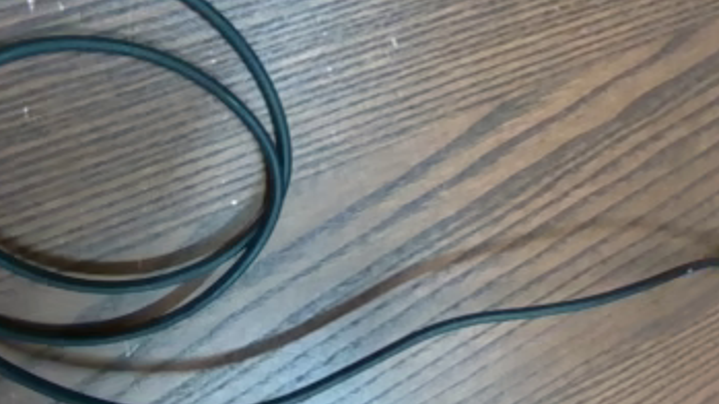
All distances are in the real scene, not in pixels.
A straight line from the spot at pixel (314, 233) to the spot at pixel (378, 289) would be 30 millimetres long.
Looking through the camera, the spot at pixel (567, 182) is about 239 millimetres away.
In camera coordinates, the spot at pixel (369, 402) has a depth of 236 millimetres.
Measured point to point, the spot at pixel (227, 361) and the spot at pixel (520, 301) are 107 millimetres apart.
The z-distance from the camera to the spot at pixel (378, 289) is 226 millimetres.
